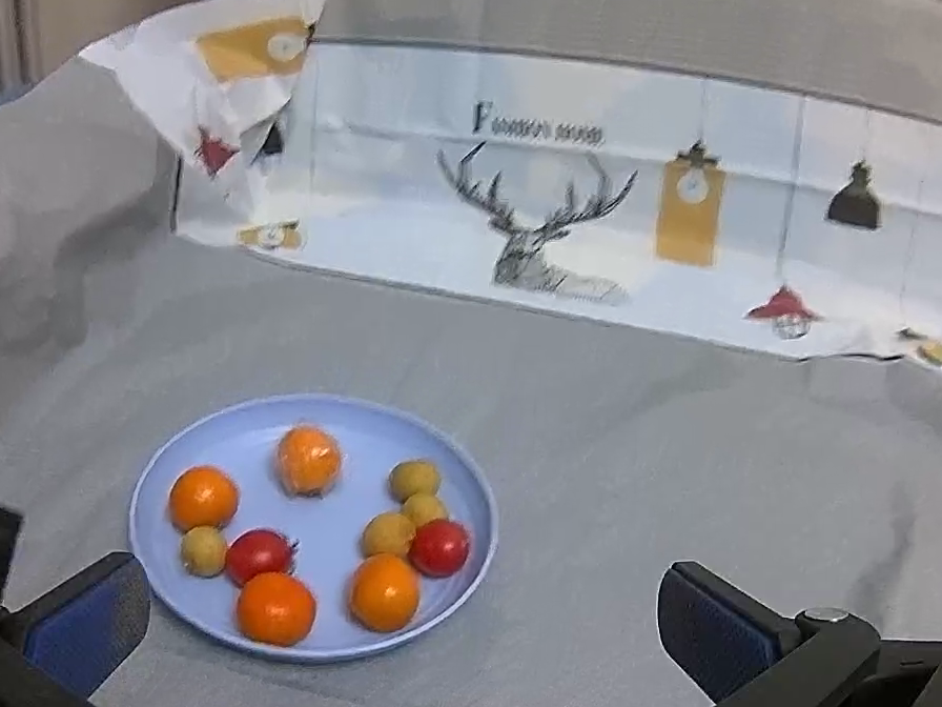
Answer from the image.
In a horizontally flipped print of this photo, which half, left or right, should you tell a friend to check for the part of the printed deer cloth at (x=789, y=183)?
left
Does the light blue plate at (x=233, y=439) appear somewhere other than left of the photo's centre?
no
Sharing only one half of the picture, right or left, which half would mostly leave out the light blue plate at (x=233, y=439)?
right
